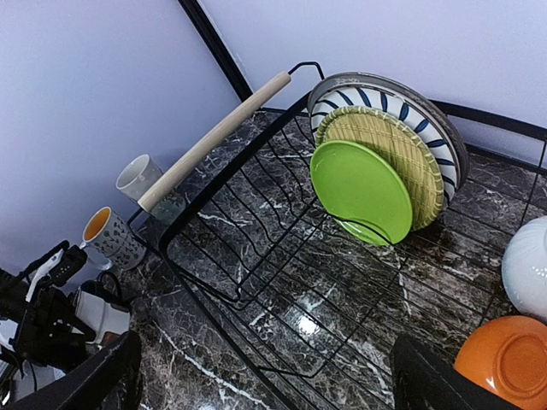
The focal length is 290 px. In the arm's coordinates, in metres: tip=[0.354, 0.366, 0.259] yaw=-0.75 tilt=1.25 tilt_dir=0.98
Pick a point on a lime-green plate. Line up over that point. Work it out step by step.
Lime-green plate: at (357, 187)
Where the gripper would land: (364, 399)
Error right in the picture: about 0.046 m (measured in the arm's xy plane; from this camera angle, the point appears left of the landing spot)
Error up in the picture: about 0.227 m
Picture right, in the arm's axes = (cos(yaw), sin(yaw)) = (cos(-0.75), sin(-0.75)) = (0.732, -0.682)
Picture up, in the arm's axes = (-sin(yaw), cos(yaw)) = (0.682, 0.732)
Move = error right * picture right + error up * picture up = 0.046 * (0.732, -0.682) + 0.227 * (0.682, 0.732) = (0.188, 0.135) m
Target = tip + move = (0.354, 0.366) + (0.188, 0.135) = (0.542, 0.501) m
Length of the move = sqrt(0.188^2 + 0.135^2) = 0.231 m
Lined up already (within 0.02 m)? 0.231 >= 0.02, so no
